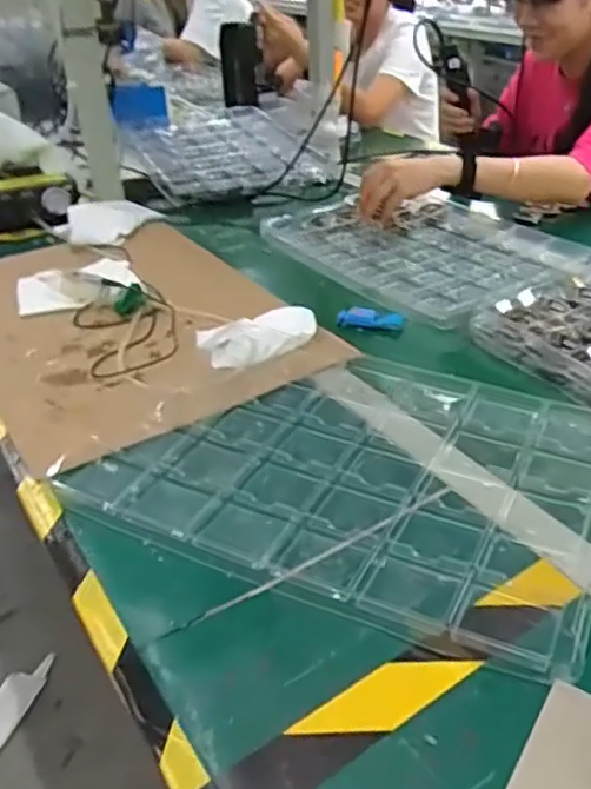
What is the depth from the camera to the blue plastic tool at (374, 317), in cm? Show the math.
Edge pixels: (337, 315), (404, 323)
True span parallel to the image plane ≈ 8.3 cm
Apparent span = √((404 - 337)² + (323 - 315)²) = 67 px
Focal length ≈ 700 px
Distance = focal length × true span / apparent span = 700 × 8.3 / 67 = 86.7 cm
